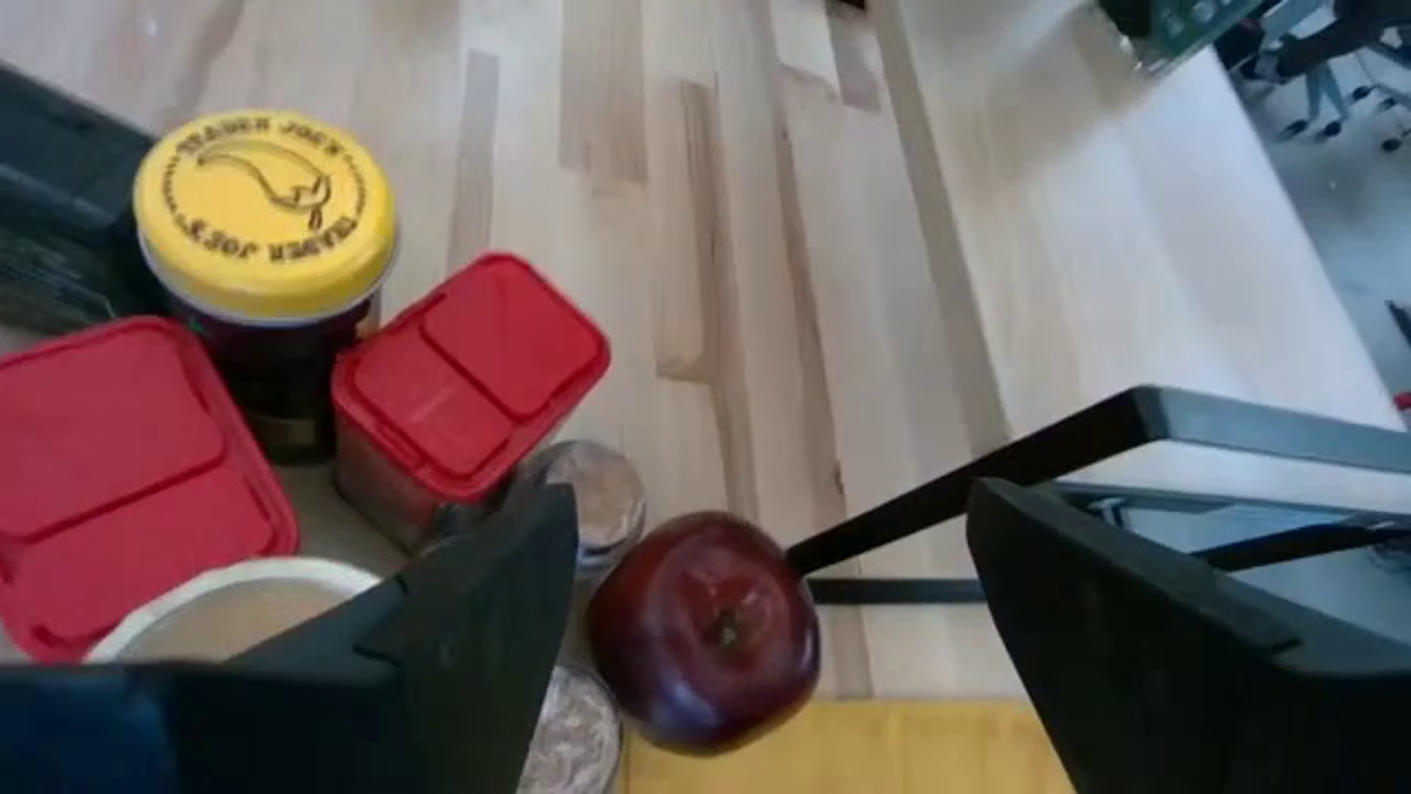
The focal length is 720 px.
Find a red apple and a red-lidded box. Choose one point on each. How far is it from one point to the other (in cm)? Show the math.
Red apple: at (702, 620), depth ≈ 19.2 cm
Red-lidded box: at (468, 378), depth ≈ 18.1 cm
Offset across the image ≈ 8.8 cm
Depth offset = 19.2 - 18.1 = 1.1 cm
Straight-line distance = √(offset across the image² + depth offset²) = √(8.8² + 1.1²) = 8.9 cm
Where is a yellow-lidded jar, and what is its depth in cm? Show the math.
Pixel: (261, 195)
Edge pixels: (194, 330), (393, 199)
Size in the image = √((393 - 194)² + (330 - 199)²) = 238 px
True size ≈ 5.0 cm
Distance from the camera = focal length · true size / size in the image = 720 · 5.0 / 238 = 15.1 cm
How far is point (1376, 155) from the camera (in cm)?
332.1
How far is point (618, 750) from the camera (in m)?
0.19
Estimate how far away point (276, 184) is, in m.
0.15
